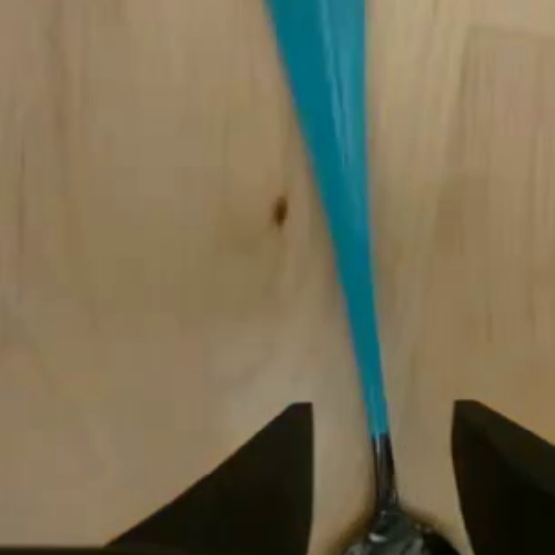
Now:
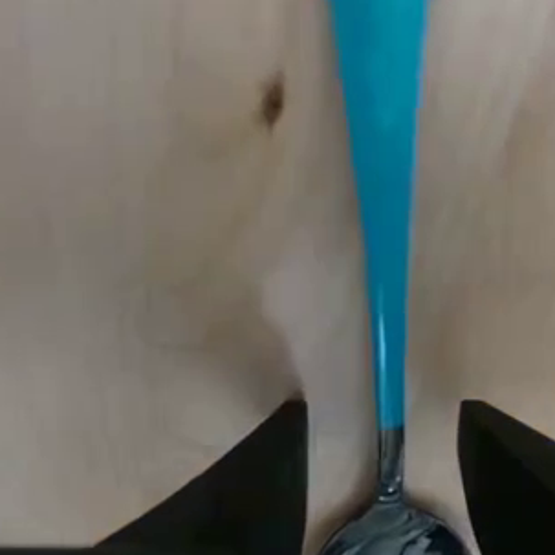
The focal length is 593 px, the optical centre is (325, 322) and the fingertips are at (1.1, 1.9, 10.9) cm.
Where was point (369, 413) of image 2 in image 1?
[364, 430]
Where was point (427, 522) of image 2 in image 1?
[424, 531]
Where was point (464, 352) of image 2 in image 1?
[431, 385]
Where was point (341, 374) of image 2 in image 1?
[340, 401]
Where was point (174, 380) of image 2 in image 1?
[226, 412]
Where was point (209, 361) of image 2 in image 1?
[248, 398]
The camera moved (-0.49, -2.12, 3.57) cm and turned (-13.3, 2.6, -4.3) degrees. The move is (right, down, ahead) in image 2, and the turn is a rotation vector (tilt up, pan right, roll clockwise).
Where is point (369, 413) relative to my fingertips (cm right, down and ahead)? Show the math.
Match in image 1: (364, 430)
Lens distortion: small
Corrected for the turn = (364, 430) rotated by (13.3, -2.6, 4.3) degrees = (334, 293)
Shift in y = 293 − 413 = -120 px
Pixels from centre = 293 − 322 = -29 px
Depth = (focal length × move down − pixels from centre × move ahead) ÷ shift = (593 × (-2.12) − (-29) × 3.57) ÷ (-120) = (-1257.16 − (-103.53)) ÷ (-120) = -1153.63 ÷ (-120) = 9.6 cm
Right of the camera = (x − centre x) × depth ÷ focal length = (369 − 325) × 9.6 ÷ 593 = 0.7 cm
Down from the camera = (y − centre y) × depth ÷ focal length = (413 − 322) × 9.6 ÷ 593 = 1.5 cm
Offset = (right, down, depth) − fingertips = (0.7, 1.5, 9.6) − (1.1, 1.9, 10.9) = (-0.4, -0.4, -1.3) cm
Is that point where the fingertips would close? yes
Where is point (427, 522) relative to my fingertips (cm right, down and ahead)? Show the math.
Match in image 1: (424, 531)
Lens distortion: small
Corrected for the turn = (424, 531) rotated by (13.3, -2.6, 4.3) degrees = (382, 390)
Shift in y = 390 − 522 = -132 px
Pixels from centre = 390 − 322 = 68 px
Depth = (focal length × move down − pixels from centre × move ahead) ÷ shift = (593 × (-2.12) − 68 × 3.57) ÷ (-132) = (-1257.16 − 242.76) ÷ (-132) = -1499.92 ÷ (-132) = 11.4 cm
Right of the camera = (x − centre x) × depth ÷ focal length = (427 − 325) × 11.4 ÷ 593 = 2.0 cm
Down from the camera = (y − centre y) × depth ÷ focal length = (522 − 322) × 11.4 ÷ 593 = 3.8 cm
Offset = (right, down, depth) − fingertips = (2.0, 3.8, 11.4) − (1.1, 1.9, 10.9) = (0.9, 1.9, 0.5) cm
Is that point where the fingertips would close? no
